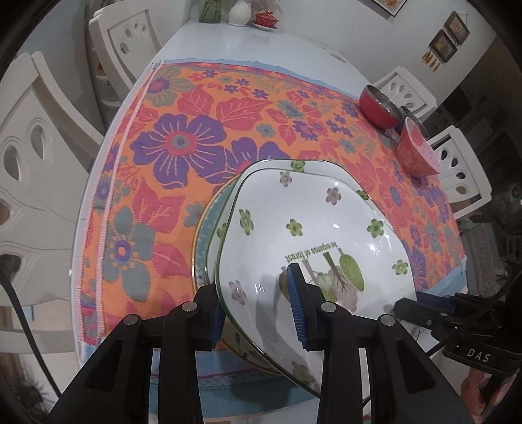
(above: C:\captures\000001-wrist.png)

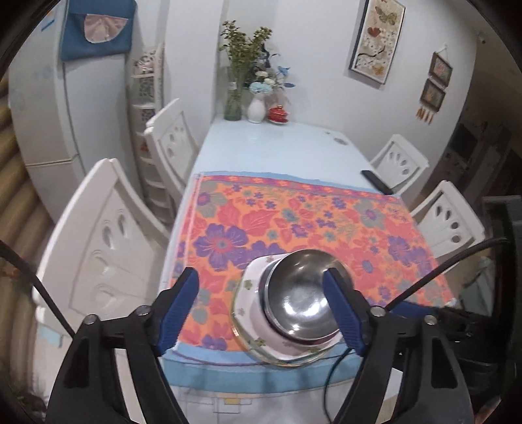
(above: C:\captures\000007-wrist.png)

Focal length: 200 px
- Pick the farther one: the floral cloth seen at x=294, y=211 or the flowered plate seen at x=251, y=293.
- The floral cloth
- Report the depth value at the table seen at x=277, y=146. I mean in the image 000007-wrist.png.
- About 79.1 centimeters
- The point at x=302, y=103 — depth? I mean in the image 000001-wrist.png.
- About 31.7 centimeters
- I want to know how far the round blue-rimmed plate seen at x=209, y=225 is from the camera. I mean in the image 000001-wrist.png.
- About 14.6 centimeters
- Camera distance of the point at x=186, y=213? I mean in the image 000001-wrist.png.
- About 17.8 centimeters
